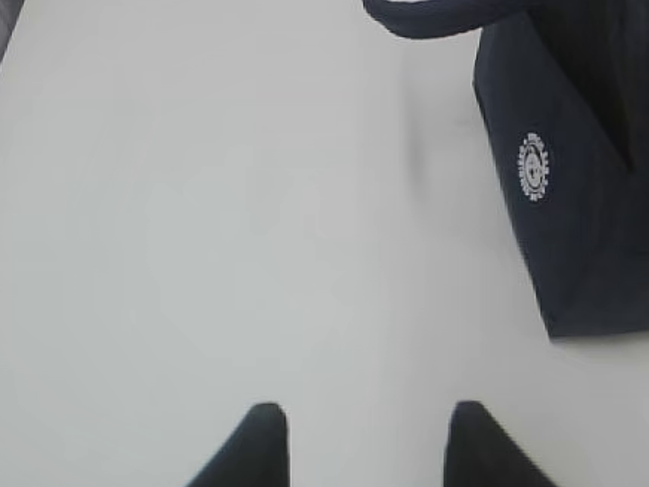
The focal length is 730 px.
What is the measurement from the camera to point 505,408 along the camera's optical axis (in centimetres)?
36.9

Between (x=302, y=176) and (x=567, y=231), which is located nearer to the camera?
(x=567, y=231)

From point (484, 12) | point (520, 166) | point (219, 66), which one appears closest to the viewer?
point (484, 12)

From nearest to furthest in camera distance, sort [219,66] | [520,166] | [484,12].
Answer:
[484,12] < [520,166] < [219,66]

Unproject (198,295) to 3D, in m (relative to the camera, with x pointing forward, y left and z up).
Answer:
(0.446, 0.076, -0.032)

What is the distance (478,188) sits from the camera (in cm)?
45.7

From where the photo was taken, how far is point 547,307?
0.385 m

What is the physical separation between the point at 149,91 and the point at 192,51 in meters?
0.052

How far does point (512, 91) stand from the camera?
39.9 centimetres

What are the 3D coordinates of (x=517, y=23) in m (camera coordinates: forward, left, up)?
(0.376, -0.099, 0.112)

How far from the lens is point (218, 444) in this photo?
0.385 metres

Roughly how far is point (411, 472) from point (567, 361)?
0.101 metres

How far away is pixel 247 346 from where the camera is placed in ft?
1.372

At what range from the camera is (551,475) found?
345mm

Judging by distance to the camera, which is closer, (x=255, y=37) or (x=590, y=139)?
(x=590, y=139)

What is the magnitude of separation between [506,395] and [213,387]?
0.159 meters

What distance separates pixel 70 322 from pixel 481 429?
387mm

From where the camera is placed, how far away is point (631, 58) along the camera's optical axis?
0.270 m

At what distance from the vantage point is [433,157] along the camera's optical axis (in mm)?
480

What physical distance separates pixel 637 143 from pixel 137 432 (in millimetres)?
287

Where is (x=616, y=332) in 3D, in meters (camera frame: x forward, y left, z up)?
(0.372, -0.151, -0.046)

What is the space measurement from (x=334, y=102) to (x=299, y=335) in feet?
0.629

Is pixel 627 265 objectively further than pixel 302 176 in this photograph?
No
